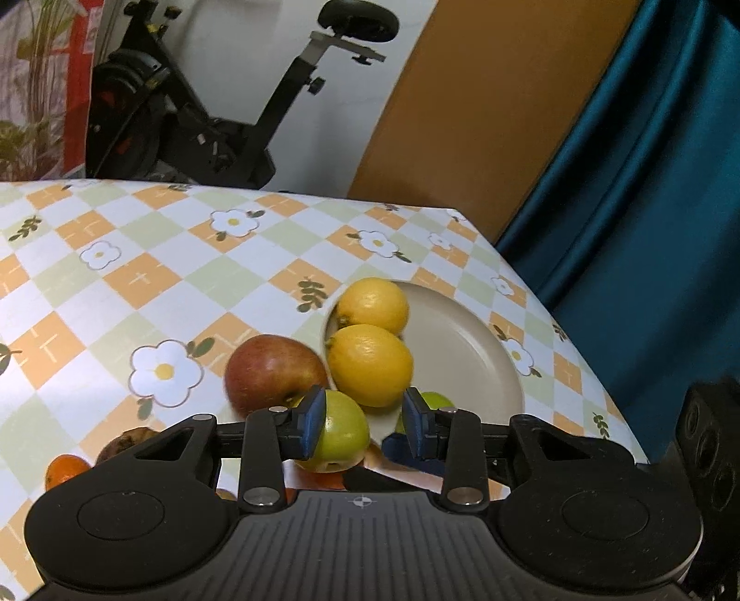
Q1. Checking: how far is the red apple @ [273, 374] from the blue curtain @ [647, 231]? I need it in millimetres. Just the number.
A1. 540

Q2. Out of the blue curtain and the checked tablecloth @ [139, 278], which one is the farther away?
A2. blue curtain

Q3. From where this photo was taken, how far away is the red apple? I need it in millimetres. Just the number.
A3. 183

Q4. how wide would u say the red apple is
I need it in millimetres. Just the number.
A4. 59

